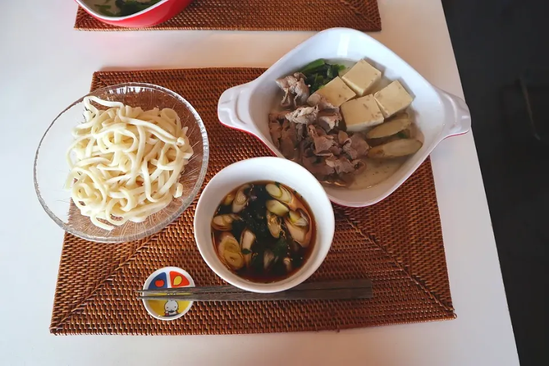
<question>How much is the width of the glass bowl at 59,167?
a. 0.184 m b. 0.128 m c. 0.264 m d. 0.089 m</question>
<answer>a</answer>
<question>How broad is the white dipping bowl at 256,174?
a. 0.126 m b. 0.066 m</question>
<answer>a</answer>
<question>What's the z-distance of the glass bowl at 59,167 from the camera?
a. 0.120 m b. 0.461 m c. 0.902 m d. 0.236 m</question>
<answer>b</answer>
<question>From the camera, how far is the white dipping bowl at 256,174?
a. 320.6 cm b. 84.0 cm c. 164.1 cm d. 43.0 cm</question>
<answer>d</answer>
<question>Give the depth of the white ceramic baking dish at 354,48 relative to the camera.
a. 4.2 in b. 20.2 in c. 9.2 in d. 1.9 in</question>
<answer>b</answer>
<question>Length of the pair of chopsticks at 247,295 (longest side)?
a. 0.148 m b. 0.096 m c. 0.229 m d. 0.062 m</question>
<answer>c</answer>
